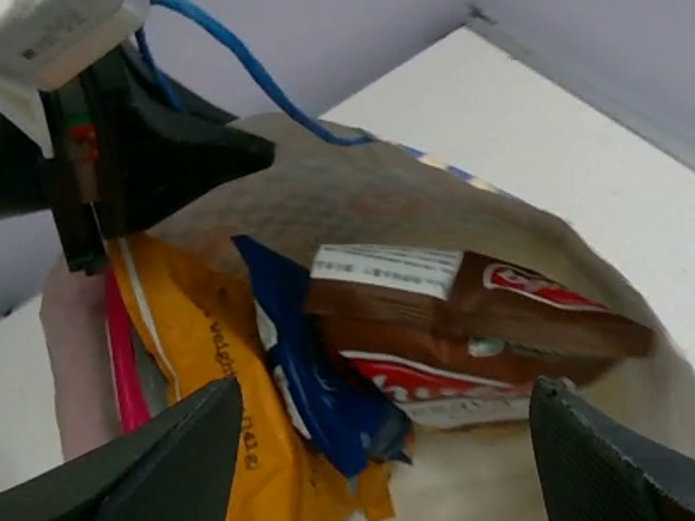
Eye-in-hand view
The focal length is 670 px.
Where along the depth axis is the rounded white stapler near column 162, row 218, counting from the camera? no rounded white stapler in view
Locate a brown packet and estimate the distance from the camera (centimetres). column 477, row 310, 30.9 cm
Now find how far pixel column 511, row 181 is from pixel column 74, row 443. 49.3 cm
